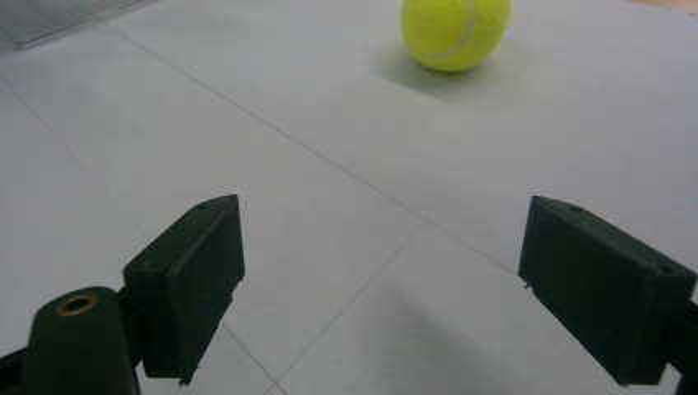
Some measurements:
- Can you tell me whether the ball located at (455,30) or the tray located at (56,17) is closer to the camera?
A: the tray
B: the ball
- B
- how far away is pixel (139,167) from pixel (450,163)
A: 17.3 centimetres
B: 3.9 centimetres
C: 1.9 centimetres
D: 8.2 centimetres
- A
- Compute the depth of pixel (229,91) in camera coordinates.
A: 13.7 centimetres
B: 44.1 centimetres
C: 24.6 centimetres
D: 7.6 centimetres
- C
- Pixel (139,167) — depth?
A: 20.2 centimetres
B: 30.2 centimetres
- A
- Tell me by how much pixel (297,236) is farther from the camera than pixel (642,270).
A: 2.3 centimetres
B: 4.8 centimetres
C: 10.3 centimetres
- C
